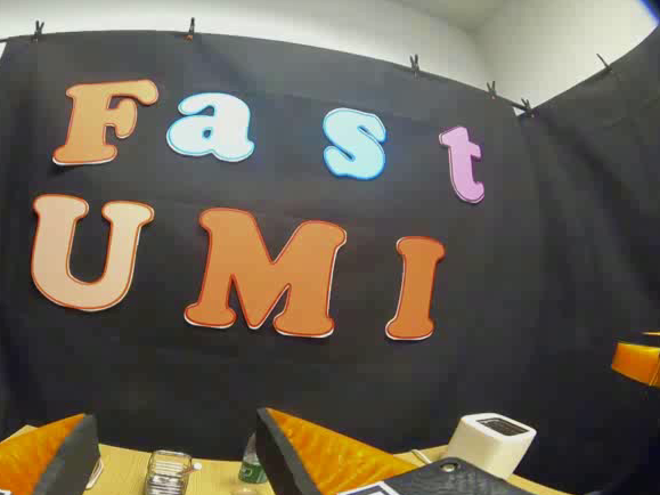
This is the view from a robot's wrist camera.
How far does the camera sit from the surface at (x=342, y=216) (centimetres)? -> I'd estimate 96.8cm.
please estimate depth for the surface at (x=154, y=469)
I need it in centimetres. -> Depth: 50.1cm.
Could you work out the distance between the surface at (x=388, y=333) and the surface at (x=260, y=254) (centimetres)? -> Roughly 42.6cm.
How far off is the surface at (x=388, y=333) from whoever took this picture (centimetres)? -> It's 97.2cm away.
